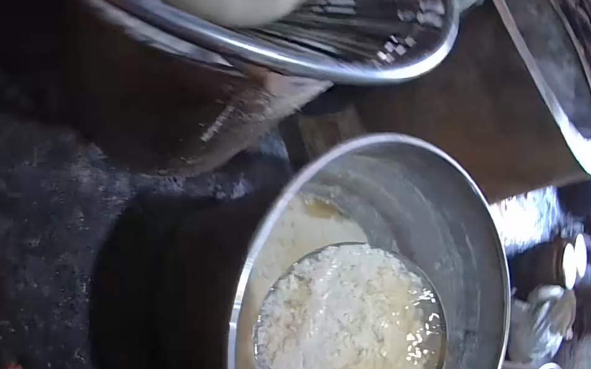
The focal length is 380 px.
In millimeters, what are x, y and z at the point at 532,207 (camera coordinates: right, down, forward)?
(1846, 96, 2548)

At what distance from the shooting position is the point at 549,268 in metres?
2.265

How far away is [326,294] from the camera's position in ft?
1.715

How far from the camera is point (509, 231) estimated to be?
7.632 ft

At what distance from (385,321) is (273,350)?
0.167m

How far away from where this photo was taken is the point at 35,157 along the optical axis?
101.0 cm

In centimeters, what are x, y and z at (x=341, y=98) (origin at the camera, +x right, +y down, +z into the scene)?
(18.6, -34.4, 148.4)

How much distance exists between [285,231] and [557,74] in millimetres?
1222

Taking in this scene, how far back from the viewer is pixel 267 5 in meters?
0.674

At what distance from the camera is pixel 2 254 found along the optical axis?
3.038ft

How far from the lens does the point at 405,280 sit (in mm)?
540

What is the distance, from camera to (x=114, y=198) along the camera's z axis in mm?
1156

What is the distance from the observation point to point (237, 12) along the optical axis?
650mm

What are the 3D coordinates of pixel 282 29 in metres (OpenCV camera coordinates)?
(-0.020, -0.326, 0.754)
